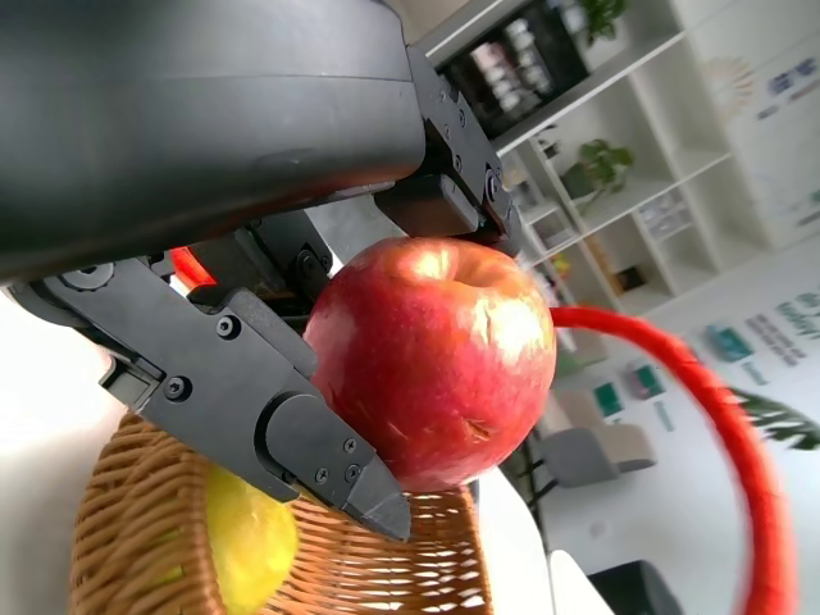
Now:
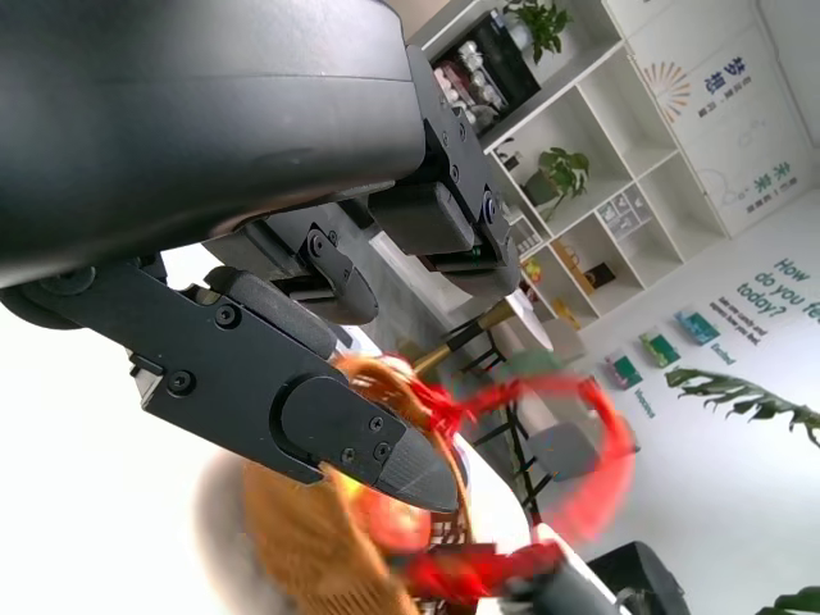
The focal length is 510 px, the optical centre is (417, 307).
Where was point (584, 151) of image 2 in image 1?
[630, 146]
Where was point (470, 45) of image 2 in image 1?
[521, 23]
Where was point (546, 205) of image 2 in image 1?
[582, 199]
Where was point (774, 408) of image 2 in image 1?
[815, 439]
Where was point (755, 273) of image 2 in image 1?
[798, 293]
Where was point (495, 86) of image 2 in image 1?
[544, 67]
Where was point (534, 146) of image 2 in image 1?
[577, 136]
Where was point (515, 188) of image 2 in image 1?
[551, 179]
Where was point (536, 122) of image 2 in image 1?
[581, 110]
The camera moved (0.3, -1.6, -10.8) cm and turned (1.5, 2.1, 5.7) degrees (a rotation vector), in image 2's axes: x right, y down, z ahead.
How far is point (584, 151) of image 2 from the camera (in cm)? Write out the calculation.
Match in image 1: (630, 146)
Lens distortion: small
Without the rotation = (630, 146) rotated by (-1.5, -2.1, -5.7) degrees = (591, 144)
Shift in x = 591 - 584 = 7 px, too small to triangulate
Estimated depth: about 345.1 cm
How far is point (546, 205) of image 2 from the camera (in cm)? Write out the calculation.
Match in image 1: (582, 199)
Lens distortion: small
Without the rotation = (582, 199) rotated by (-1.5, -2.1, -5.7) degrees = (550, 199)
Shift in y = 199 - 205 = -6 px, too small to triangulate
Estimated depth: about 354.8 cm
